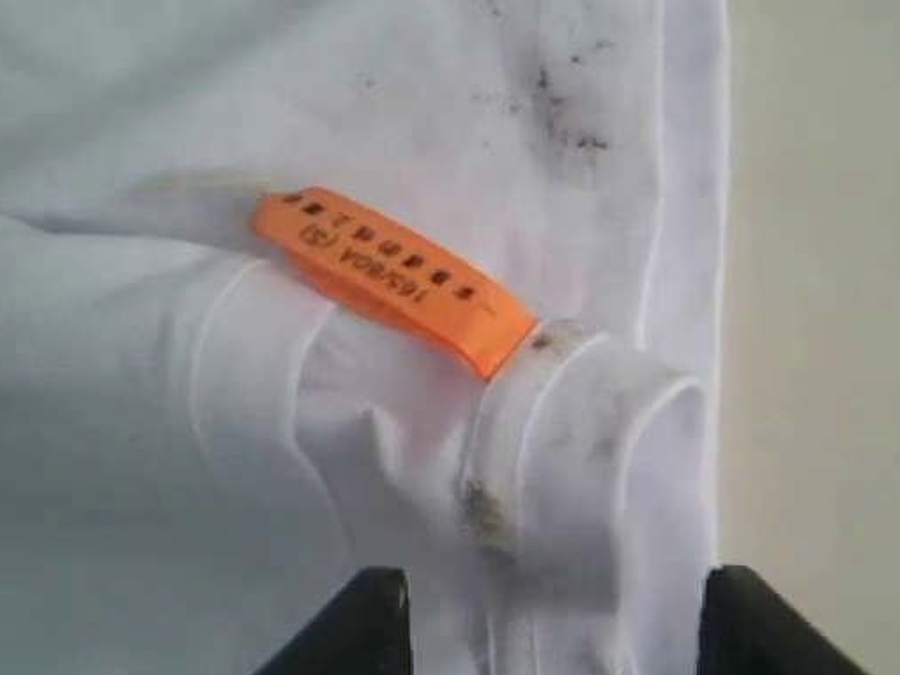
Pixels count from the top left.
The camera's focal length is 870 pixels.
For this image, determine the depth of the orange tag near (386, 281).
A) 98 mm
B) 143 mm
C) 68 mm

B

State the lateral offset of the orange tag near (386, 281) with respect to the gripper tips.
A) 26 mm to the left
B) 26 mm to the right

A

